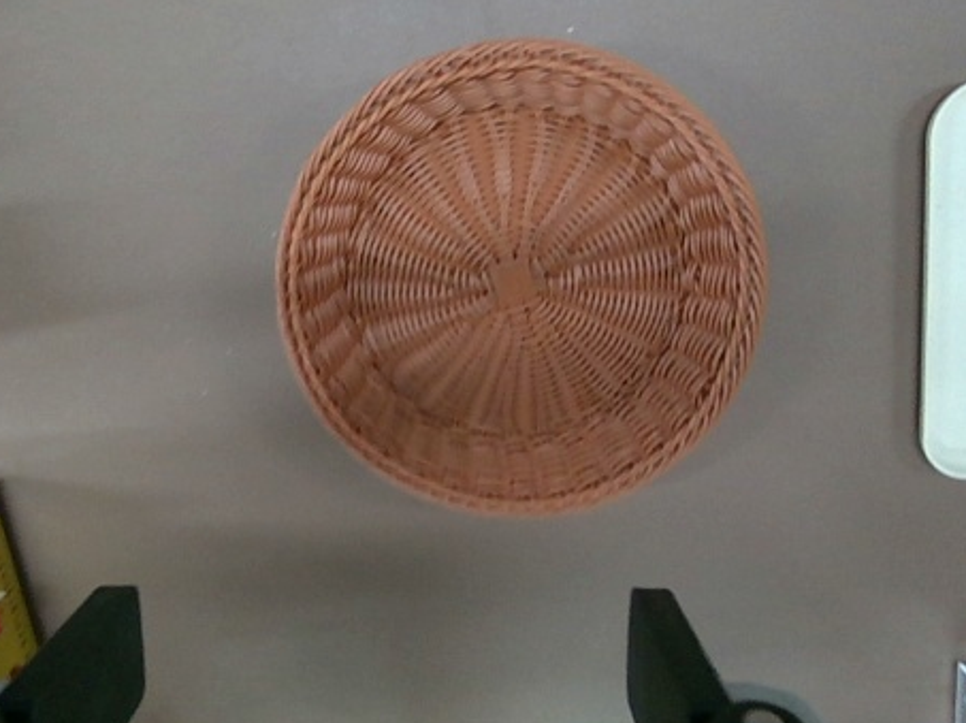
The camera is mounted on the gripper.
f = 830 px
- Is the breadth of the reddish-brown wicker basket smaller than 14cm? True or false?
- false
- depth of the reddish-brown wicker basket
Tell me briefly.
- I'd say 53.2cm.
